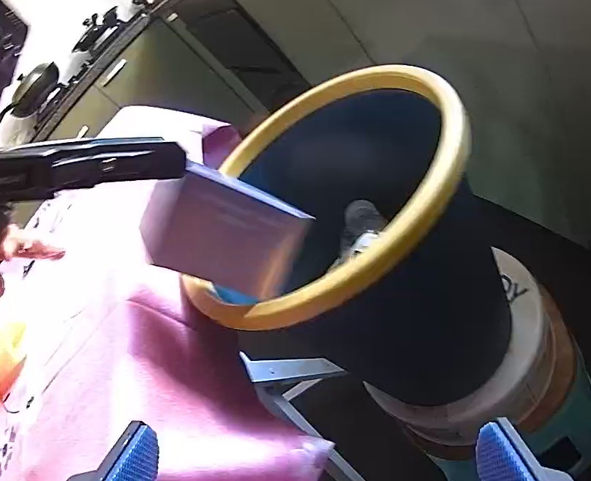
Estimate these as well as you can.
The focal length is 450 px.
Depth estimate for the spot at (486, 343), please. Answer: 35.4 centimetres
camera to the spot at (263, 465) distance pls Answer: 22.0 centimetres
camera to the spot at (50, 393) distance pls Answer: 27.4 centimetres
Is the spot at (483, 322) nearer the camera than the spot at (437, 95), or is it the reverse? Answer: The spot at (437, 95)
